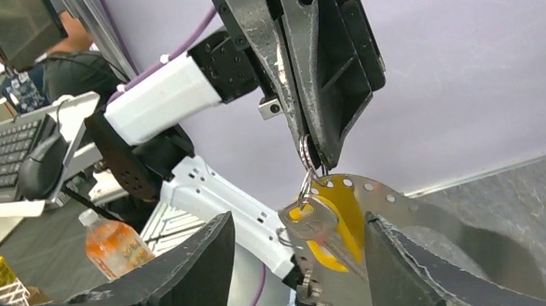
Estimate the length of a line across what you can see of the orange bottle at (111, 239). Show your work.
Actual span ≈ 9.0 cm
Endpoints: (90, 258), (128, 226)
Apparent span = √((128 - 90)² + (258 - 226)²) = 50 px
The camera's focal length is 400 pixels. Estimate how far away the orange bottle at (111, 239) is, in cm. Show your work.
Depth = focal length × actual span / apparent span = 400 × 9.0 / 50 = 72.0 cm
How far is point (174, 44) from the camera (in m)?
0.694
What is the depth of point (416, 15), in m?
0.651
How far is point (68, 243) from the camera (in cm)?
313.7
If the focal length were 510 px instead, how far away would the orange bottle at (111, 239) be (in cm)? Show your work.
Depth = focal length × actual span / apparent span = 510 × 9.0 / 50 = 91.8 cm
